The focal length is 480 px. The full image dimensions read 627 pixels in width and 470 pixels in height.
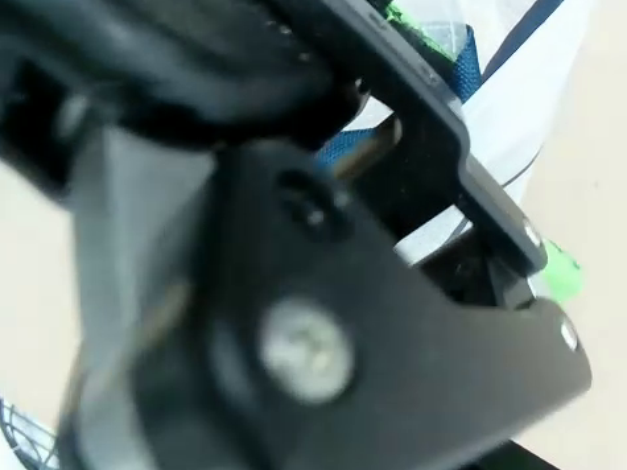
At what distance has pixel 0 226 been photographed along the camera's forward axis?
0.40 m

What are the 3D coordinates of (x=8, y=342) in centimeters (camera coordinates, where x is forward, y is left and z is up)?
(40.6, 31.0, -10.4)

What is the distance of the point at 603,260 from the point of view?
1.148 feet

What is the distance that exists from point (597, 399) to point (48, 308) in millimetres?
510

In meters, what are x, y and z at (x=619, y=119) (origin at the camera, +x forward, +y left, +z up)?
(0.343, -0.260, 0.103)

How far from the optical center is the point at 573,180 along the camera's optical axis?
1.150 ft

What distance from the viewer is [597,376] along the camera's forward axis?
0.35 meters

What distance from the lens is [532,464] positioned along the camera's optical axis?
0.08 m

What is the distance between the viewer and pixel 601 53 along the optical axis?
0.34m

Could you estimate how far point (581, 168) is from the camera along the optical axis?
349 mm

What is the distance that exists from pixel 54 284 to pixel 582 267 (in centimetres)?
46.7

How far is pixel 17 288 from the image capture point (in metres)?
0.40

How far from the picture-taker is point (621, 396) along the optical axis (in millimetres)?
351

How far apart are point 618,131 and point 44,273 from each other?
531 millimetres

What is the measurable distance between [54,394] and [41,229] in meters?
0.16

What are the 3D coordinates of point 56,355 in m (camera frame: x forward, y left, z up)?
(0.402, 0.248, -0.112)
